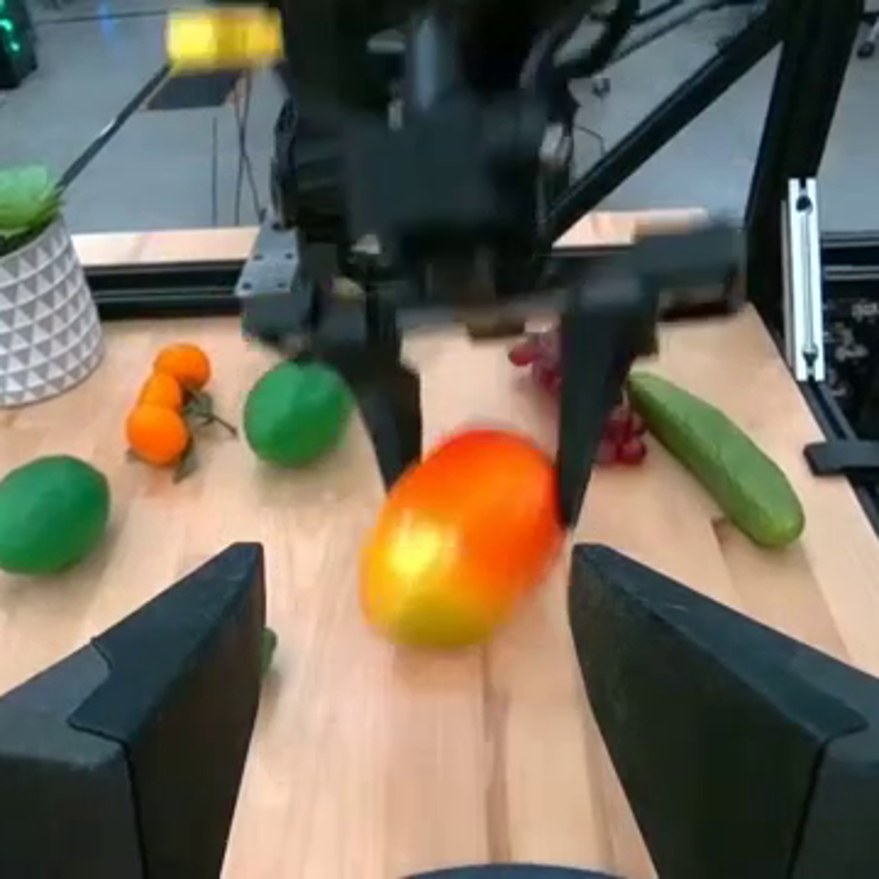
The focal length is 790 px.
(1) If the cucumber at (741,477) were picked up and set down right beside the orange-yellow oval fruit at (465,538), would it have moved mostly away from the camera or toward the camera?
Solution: Toward the camera
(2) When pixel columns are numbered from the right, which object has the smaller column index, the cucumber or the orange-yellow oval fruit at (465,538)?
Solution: The cucumber
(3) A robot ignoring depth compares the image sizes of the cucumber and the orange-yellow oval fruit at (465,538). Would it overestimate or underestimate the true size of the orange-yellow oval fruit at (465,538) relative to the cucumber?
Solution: Overestimate
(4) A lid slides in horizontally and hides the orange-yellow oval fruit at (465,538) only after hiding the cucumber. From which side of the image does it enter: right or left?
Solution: Right
